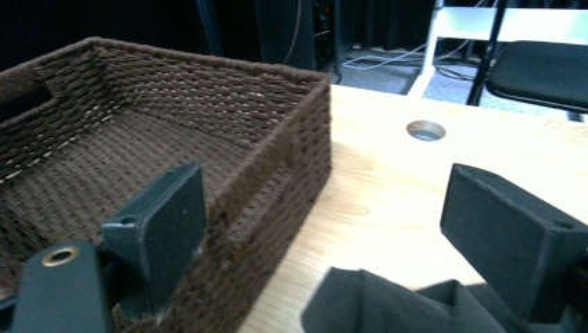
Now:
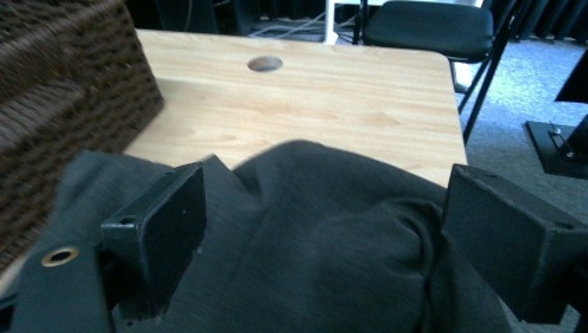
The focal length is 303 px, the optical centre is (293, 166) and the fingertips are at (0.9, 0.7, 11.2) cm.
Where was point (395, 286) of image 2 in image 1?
out of view
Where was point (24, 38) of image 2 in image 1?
[271, 134]
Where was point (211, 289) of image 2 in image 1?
out of view
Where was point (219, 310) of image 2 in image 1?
out of view
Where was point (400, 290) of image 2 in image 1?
out of view
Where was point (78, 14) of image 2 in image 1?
[303, 101]
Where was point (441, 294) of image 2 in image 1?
out of view
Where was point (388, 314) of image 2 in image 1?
out of view
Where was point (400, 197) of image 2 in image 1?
out of view
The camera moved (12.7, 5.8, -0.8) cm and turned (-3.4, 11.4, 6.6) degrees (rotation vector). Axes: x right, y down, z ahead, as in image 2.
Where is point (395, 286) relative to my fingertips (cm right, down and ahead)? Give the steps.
Match in image 1: out of view, so can't triangulate
Depth by eye: about 12.8 cm
Right of the camera = (x - centre x) * depth / focal length = (395 - 293) * 12.8 / 303 = 4.3 cm
Down from the camera = (y - centre y) * depth / focal length = (286 - 166) * 12.8 / 303 = 5.1 cm
From the fingertips = (right, down, depth) - fingertips = (4.3, 5.1, 12.8) - (0.9, 0.7, 11.2) = (3.4, 4.4, 1.6) cm
Is that point where the fingertips would close? no
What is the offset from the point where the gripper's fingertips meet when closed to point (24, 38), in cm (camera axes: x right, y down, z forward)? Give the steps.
Match in image 1: (271, 134)
Lens distortion: small
With the camera's turn undone = (271, 134) rotated by (3.4, -11.4, -6.6) degrees = (204, 121)
Parallax in x = 204 - 24 = 180 px
Pixels from centre = 204 - 293 = -89 px
Depth = (focal length * move right - pixels from centre * move ahead) / parallax = (303 * 12.7 - (-89) * (-0.8)) / 180 = (3848.1 - 71.2) / 180 = 3776.9 / 180 = 21.0 cm
Right of the camera: about -18.8 cm
Down from the camera: about -9.0 cm
From the fingertips = (right, down, depth) - fingertips = (-18.8, -9.0, 21.0) - (0.9, 0.7, 11.2) = (-19.7, -9.7, 9.8) cm
Is that point where the fingertips would close? no
